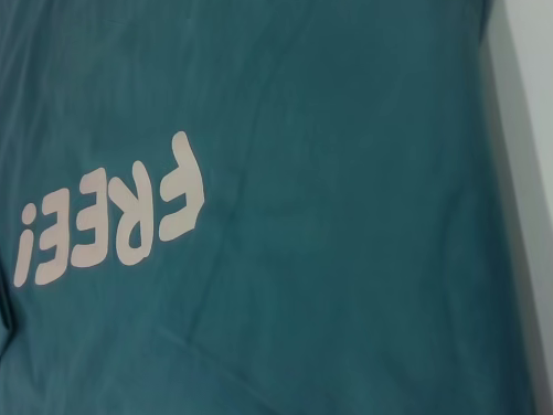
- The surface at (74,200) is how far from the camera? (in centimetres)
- 38.6 centimetres
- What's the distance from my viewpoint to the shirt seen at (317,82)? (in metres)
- 0.262 metres
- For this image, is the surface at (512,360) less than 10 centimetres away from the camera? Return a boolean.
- false
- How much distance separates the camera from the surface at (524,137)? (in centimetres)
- 20.1 centimetres
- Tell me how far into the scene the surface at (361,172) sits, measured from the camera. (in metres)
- 0.237 metres
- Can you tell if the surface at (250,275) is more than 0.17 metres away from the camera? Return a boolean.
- true
